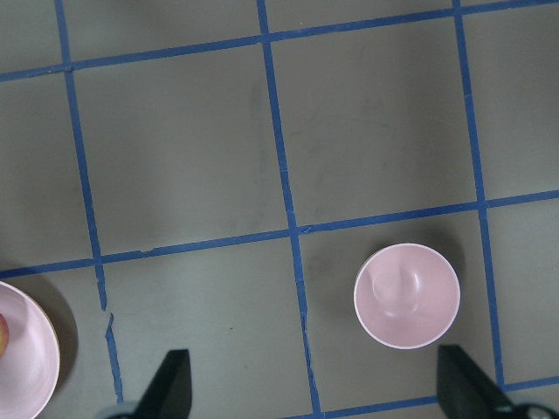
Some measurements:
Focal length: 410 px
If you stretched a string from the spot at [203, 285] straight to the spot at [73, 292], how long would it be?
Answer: 6.4 inches.
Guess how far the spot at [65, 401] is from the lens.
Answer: 20.1 inches.
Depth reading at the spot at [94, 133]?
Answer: 19.4 inches.
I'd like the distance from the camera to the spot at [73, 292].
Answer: 19.8 inches.
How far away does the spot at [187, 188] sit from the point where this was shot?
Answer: 19.6 inches.
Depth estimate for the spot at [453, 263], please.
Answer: 20.0 inches.
